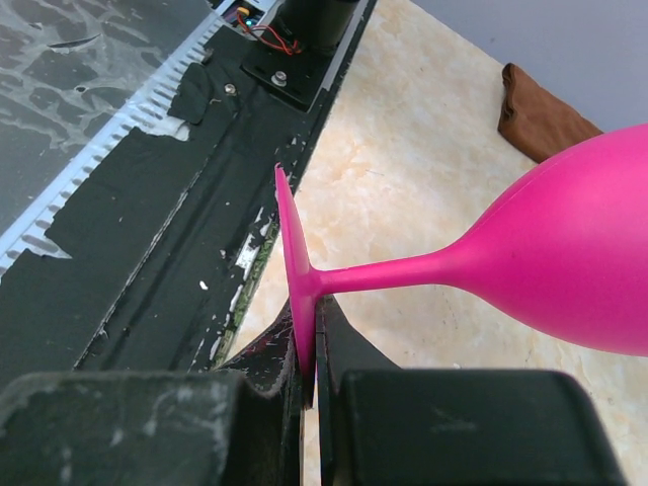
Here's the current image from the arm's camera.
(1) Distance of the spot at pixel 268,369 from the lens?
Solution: About 7.9 cm.
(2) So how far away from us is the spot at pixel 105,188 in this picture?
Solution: 24.1 cm, roughly.
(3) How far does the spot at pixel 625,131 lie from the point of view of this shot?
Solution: Somewhere near 12.3 cm.
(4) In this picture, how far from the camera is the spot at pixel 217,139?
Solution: It's 29.7 cm away.
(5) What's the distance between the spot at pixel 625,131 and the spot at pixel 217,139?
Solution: Somewhere around 25.0 cm.
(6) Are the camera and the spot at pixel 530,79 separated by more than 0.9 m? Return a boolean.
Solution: false
